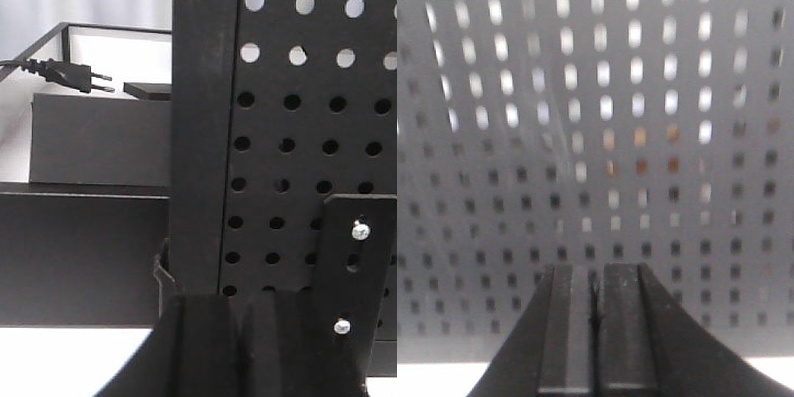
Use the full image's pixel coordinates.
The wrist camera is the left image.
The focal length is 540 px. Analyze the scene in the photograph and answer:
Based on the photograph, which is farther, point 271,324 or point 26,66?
point 26,66

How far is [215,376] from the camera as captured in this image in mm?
83

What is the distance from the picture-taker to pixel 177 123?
187 millimetres

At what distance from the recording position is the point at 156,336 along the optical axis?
9.2cm

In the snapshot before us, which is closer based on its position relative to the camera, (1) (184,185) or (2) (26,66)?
(1) (184,185)

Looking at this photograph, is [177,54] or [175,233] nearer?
[177,54]

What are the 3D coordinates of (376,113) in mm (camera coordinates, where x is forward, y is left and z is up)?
(186, -62, 30)

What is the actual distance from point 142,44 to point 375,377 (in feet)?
1.431

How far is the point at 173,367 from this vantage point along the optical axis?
0.273 feet

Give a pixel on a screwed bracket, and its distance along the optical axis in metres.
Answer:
(357, 283), 0.216 metres

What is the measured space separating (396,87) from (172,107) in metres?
0.077

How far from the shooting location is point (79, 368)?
0.815 ft

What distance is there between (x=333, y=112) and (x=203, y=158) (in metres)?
0.048

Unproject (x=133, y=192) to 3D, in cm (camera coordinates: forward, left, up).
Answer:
(24.0, 2.8, 0.3)

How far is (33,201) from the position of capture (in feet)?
0.778

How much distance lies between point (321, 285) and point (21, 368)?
137 mm

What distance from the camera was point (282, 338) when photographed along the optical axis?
0.091 m

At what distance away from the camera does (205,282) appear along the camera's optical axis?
0.716 feet
